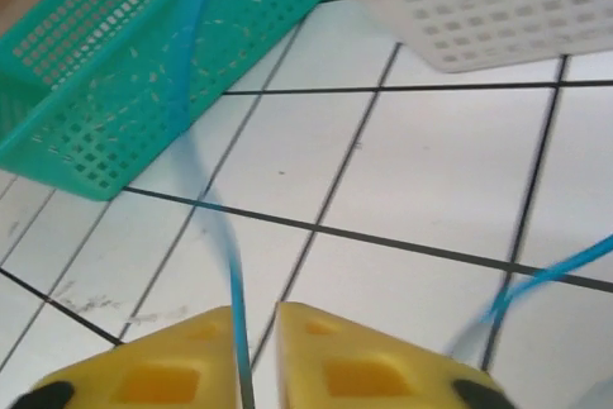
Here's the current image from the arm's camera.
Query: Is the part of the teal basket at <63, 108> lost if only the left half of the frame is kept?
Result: no
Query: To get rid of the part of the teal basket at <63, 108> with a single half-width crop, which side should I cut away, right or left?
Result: left
